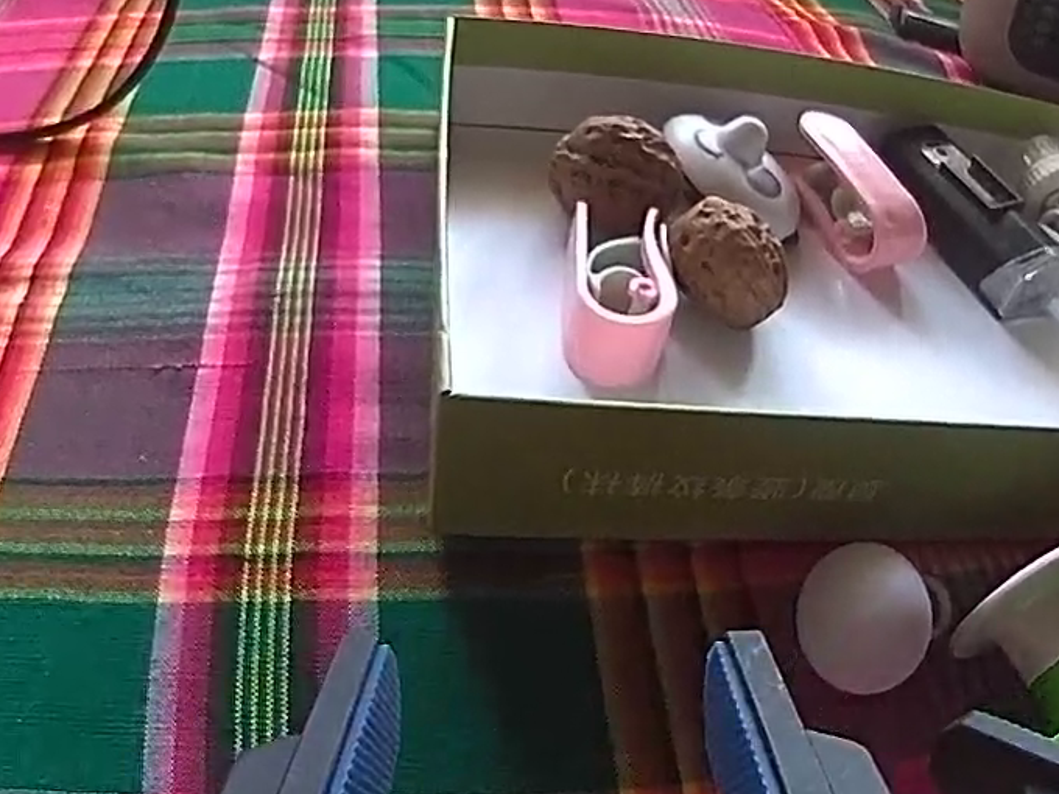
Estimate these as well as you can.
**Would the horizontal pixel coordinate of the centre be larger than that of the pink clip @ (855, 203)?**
no

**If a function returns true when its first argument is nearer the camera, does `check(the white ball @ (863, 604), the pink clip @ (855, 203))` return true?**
yes

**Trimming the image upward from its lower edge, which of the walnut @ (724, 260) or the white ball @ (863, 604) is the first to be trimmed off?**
the white ball

